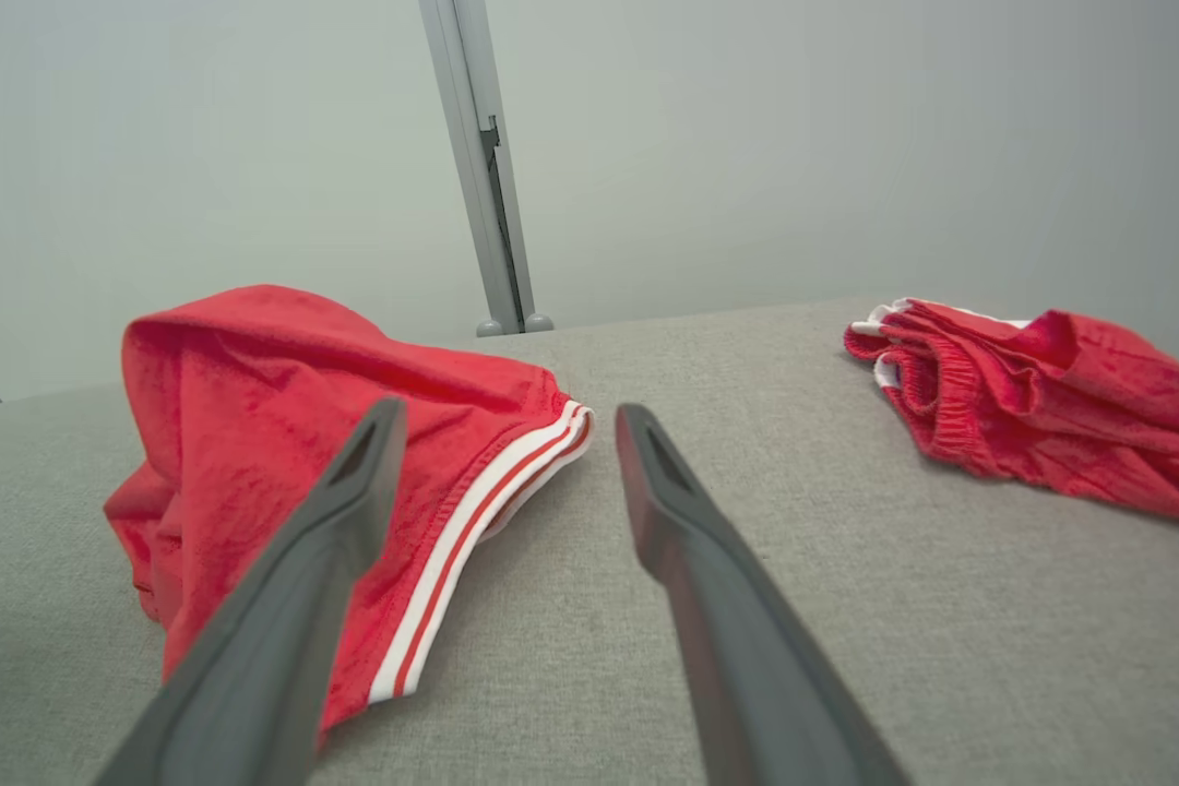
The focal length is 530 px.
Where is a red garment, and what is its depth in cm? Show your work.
Pixel: (1043, 394)
Endpoints: (1019, 481), (1057, 310)
Apparent size = √((1057 − 1019)² + (481 − 310)²) = 175 px
Real size ≈ 7.6 cm
Distance = focal length × real size / apparent size = 530 × 7.6 / 175 = 23.0 cm
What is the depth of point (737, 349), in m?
0.365
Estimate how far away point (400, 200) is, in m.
0.669
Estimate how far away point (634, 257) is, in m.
0.677
